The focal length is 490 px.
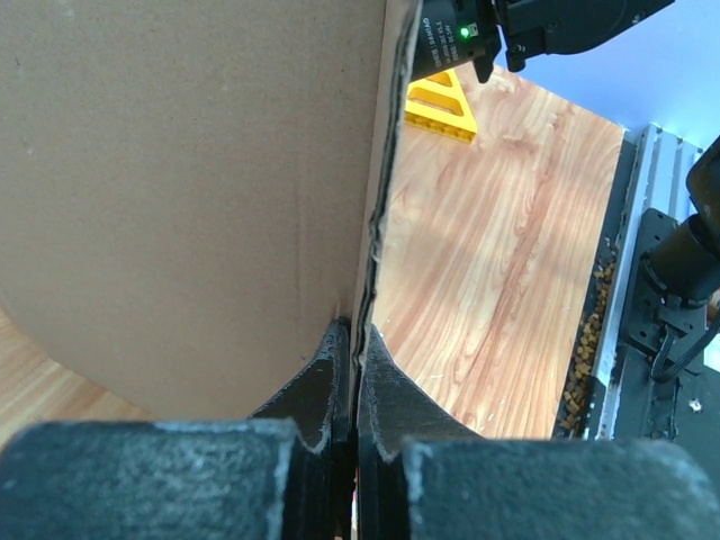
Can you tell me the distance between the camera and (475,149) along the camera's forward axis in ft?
1.718

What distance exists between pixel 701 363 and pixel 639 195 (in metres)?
0.222

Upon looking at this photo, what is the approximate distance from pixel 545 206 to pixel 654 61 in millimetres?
307

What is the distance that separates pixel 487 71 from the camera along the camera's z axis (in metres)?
0.286

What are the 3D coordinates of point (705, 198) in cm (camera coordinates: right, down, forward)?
(27.8, -5.7, 38.8)

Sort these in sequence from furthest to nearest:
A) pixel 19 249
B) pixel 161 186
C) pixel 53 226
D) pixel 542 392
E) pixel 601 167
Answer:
pixel 601 167
pixel 542 392
pixel 19 249
pixel 53 226
pixel 161 186

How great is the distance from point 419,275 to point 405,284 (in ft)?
0.054

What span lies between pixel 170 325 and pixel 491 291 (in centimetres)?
28.0

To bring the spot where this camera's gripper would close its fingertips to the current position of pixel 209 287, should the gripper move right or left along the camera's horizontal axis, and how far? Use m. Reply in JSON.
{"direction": "left", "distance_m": 0.049}

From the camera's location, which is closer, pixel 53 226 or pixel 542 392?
pixel 53 226

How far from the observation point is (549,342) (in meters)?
0.386

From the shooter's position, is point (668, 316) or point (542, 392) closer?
point (542, 392)

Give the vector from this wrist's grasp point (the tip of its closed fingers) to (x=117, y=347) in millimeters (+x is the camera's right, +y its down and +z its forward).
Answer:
(-114, 18, 80)

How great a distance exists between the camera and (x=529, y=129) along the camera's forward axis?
0.575 m

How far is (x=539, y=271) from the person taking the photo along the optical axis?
1.417 ft

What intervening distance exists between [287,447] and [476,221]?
43.8 cm

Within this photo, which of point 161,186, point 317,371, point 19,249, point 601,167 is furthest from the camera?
point 601,167

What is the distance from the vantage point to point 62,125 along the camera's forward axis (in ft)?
0.457

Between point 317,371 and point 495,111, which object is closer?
point 317,371

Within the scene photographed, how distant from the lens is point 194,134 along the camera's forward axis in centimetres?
12.2

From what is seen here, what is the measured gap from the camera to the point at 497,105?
595mm

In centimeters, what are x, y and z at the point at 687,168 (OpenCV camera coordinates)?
(42.1, -13.1, 62.0)

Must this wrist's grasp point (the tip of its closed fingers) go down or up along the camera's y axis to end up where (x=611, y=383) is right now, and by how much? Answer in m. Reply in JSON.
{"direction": "down", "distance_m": 0.069}

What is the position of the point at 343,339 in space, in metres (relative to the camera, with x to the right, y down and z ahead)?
(-0.004, 0.018, 0.125)

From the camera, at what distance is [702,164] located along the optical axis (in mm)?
395

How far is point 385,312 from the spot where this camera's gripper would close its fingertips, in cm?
21.6
